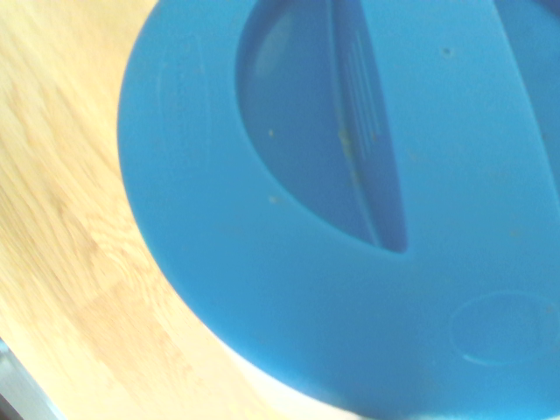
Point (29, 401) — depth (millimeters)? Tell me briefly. 426 mm.
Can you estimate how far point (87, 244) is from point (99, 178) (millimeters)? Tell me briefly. roughly 54 mm
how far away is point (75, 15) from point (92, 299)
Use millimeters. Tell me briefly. Just about 221 mm.
